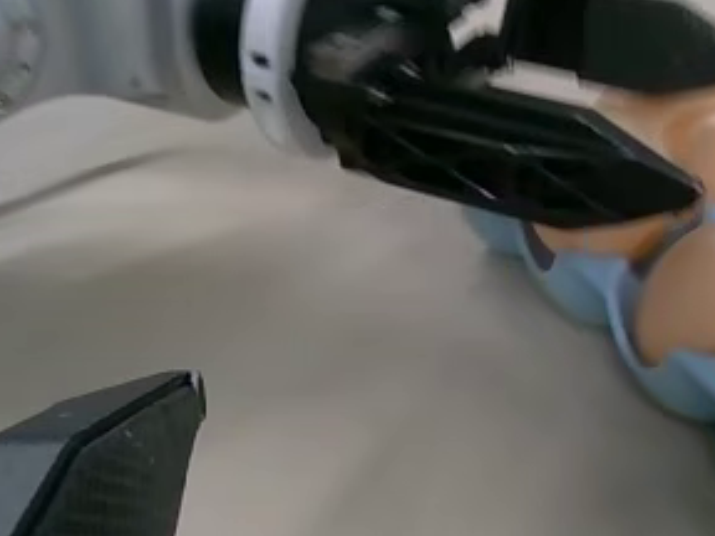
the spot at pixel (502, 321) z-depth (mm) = 283
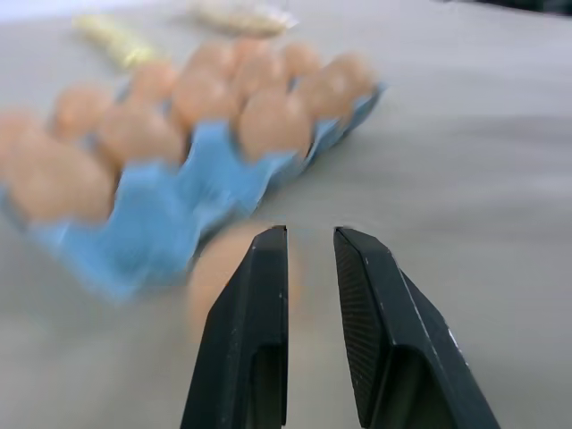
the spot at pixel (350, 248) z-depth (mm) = 82
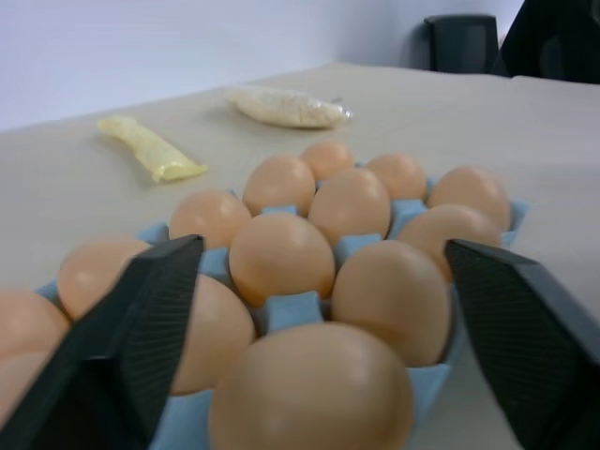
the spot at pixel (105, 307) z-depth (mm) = 62
